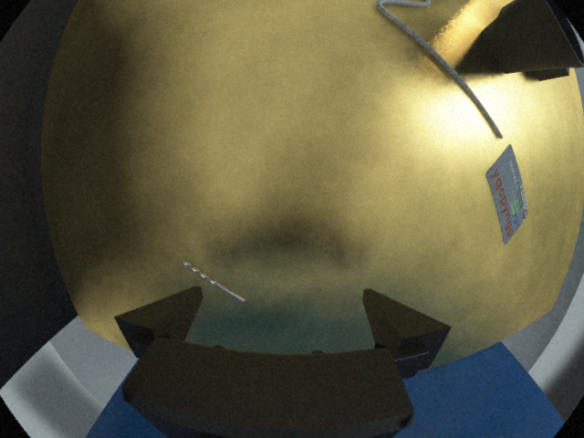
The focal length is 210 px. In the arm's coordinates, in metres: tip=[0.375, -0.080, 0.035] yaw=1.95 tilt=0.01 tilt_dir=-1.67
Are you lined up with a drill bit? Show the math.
Drill bit: at (215, 283)
Where the gripper would land: (283, 277)
Gap right in the image ≈ -0.051 m
Gap up in the image ≈ -0.007 m
Image right, in the arm's axes = (cos(yaw), sin(yaw)) = (cos(1.95), sin(1.95)) = (-0.370, 0.929)
Image up, in the arm's axes = (-sin(yaw), cos(yaw)) = (-0.929, -0.370)
Move = gap right * image right + gap up * image up = -0.051 * (-0.370, 0.929) + (-0.007) * (-0.929, -0.370) = (0.025, -0.045) m
New position = tip + move = (0.375, -0.080) + (0.025, -0.045) = (0.400, -0.125) m
Length of the move = sqrt(0.025^2 + (-0.045)^2) = 0.051 m
Lined up (within 0.02 m)? 0.051 >= 0.02, so no
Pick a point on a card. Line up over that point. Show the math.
Card: at (507, 192)
Where the gripper would land: (283, 277)
Gap right in the image ≈ 0.208 m
Gap up in the image ≈ 0.069 m
Image right, in the arm's axes = (cos(yaw), sin(yaw)) = (cos(1.95), sin(1.95)) = (-0.370, 0.929)
Image up, in the arm's axes = (-sin(yaw), cos(yaw)) = (-0.929, -0.370)
Move = gap right * image right + gap up * image up = 0.208 * (-0.370, 0.929) + 0.069 * (-0.929, -0.370) = (-0.141, 0.168) m
New position = tip + move = (0.375, -0.080) + (-0.141, 0.168) = (0.234, 0.088) m
Length of the move = sqrt((-0.141)^2 + 0.168^2) = 0.219 m
Lined up before the move (within 0.02 m)? 0.219 >= 0.02, so no
